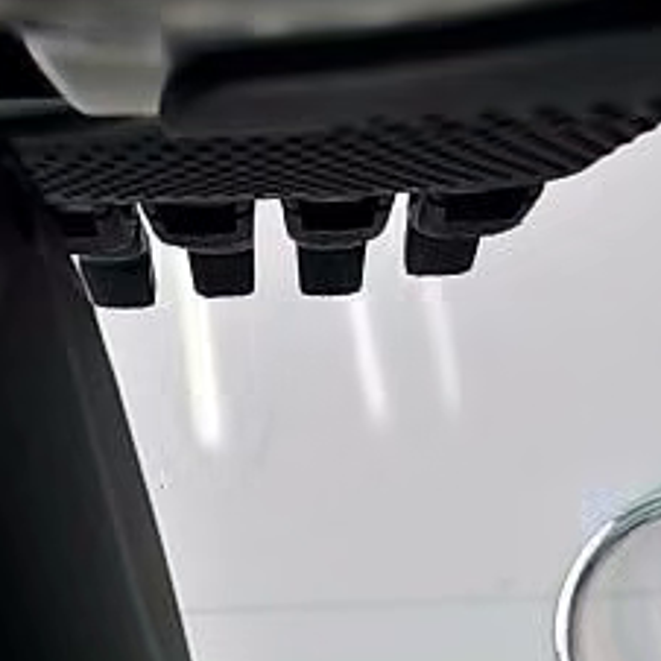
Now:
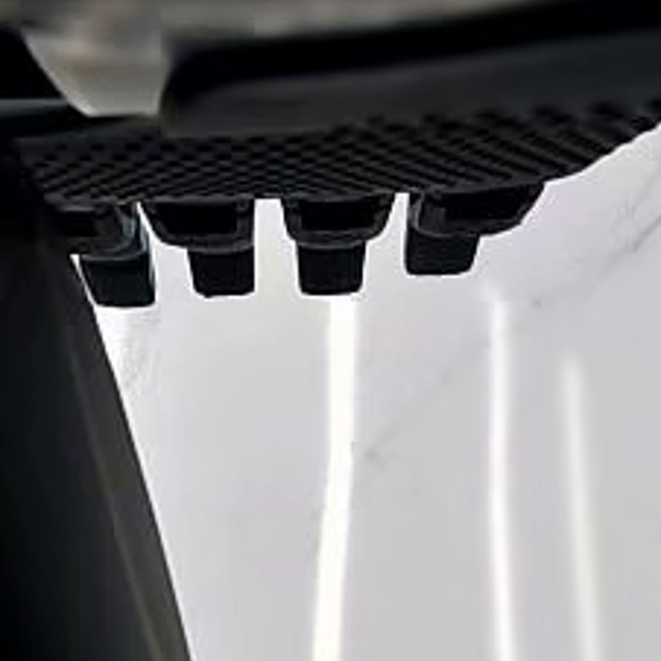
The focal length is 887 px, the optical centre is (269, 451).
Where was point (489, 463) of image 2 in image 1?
hidden
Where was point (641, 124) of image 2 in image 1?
on the gripper
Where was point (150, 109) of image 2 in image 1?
on the gripper
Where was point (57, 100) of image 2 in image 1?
on the gripper
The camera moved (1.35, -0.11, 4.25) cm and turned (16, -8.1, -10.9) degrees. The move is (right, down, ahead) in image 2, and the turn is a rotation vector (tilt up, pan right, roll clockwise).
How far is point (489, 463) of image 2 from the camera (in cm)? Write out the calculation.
In image 1: hidden, so can't triangulate
Estimated depth: about 71.8 cm
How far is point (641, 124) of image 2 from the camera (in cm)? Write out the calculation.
In image 1: it moves with the camera, so can't triangulate
Estimated depth: about 7.0 cm
